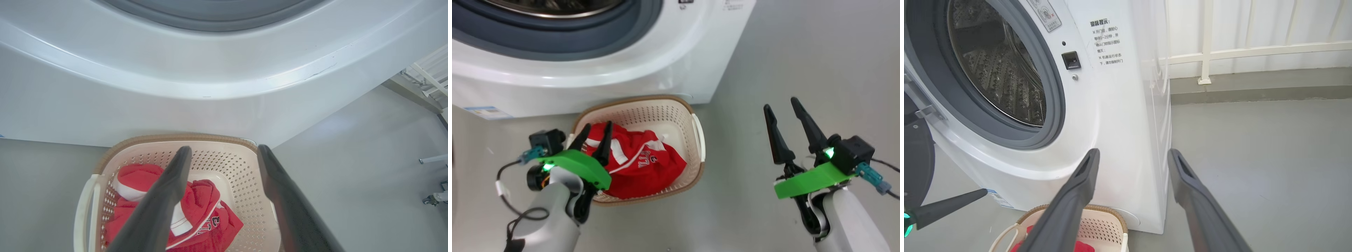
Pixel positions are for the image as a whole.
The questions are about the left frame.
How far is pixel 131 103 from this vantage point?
0.238 m

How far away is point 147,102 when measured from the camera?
0.240 m

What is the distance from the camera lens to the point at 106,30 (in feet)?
0.541

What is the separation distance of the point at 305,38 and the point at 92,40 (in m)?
0.233

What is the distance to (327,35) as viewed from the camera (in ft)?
0.614

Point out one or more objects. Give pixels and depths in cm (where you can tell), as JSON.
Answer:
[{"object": "clothes", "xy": [199, 196], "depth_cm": 27.5}, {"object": "wheeled stand", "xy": [433, 197]}]

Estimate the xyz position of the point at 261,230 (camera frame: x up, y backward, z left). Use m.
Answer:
(-0.176, -0.311, -0.066)

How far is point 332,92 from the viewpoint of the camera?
26.4 centimetres

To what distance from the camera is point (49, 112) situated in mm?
237

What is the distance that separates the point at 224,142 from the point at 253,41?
209 mm

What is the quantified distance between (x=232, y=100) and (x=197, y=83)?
55 mm

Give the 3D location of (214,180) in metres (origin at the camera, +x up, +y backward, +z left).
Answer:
(-0.116, -0.440, 0.029)

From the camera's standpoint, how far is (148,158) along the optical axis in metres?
0.329

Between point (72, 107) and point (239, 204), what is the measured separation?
1.134ft

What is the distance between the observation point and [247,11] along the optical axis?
0.535 feet

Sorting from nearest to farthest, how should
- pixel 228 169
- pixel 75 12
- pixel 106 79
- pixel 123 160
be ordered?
pixel 75 12 < pixel 106 79 < pixel 123 160 < pixel 228 169

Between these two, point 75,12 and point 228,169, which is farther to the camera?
point 228,169

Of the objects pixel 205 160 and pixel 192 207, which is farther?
pixel 205 160
